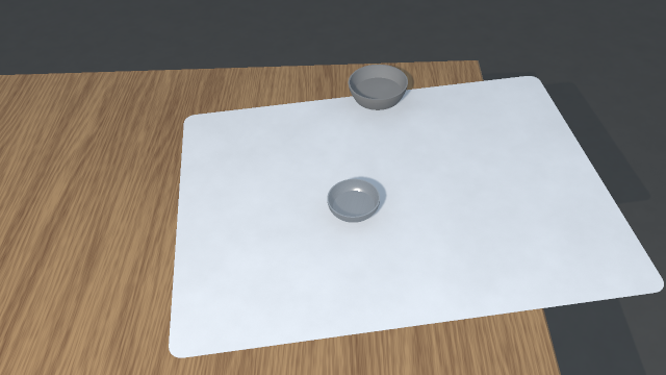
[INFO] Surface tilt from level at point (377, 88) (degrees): 0
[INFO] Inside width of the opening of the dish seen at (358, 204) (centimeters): 5
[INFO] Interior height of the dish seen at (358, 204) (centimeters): 1
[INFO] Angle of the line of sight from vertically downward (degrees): 44
